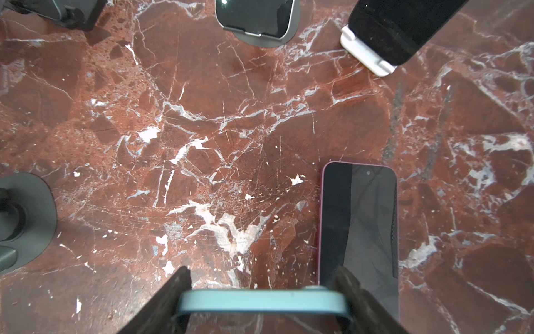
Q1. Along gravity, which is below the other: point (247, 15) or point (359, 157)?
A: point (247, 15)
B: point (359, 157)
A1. B

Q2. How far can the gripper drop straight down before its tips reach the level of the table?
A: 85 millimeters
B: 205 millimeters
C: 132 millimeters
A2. A

